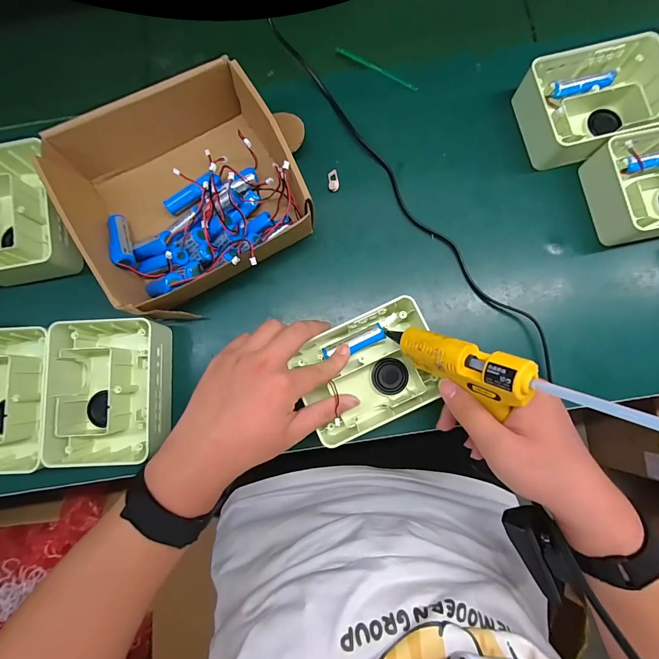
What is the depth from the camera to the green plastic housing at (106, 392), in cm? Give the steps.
Edge pixels: (106, 319), (106, 466)
True size across the line of sight ≈ 15.6 cm
Size in pixels = 466 − 319 = 147 px
Focal length ≈ 340 px
Depth = focal length × true size ÷ size in pixels = 340 × 15.6 ÷ 147 = 36.1 cm
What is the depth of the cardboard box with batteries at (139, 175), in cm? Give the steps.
Edge pixels: (72, 238), (283, 132)
True size across the line of sight ≈ 25.1 cm
Size in pixels = √((283 − 72)² + (238 − 132)²) = 236 px
Depth = focal length × true size ÷ size in pixels = 340 × 25.1 ÷ 236 = 36.2 cm
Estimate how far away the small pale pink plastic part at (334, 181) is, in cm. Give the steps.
Edge pixels: (333, 169), (334, 192)
True size across the line of sight ≈ 2.8 cm
Size in pixels = √((334 − 333)² + (192 − 169)²) = 23 px
Depth = focal length × true size ÷ size in pixels = 340 × 2.8 ÷ 23 = 41.4 cm
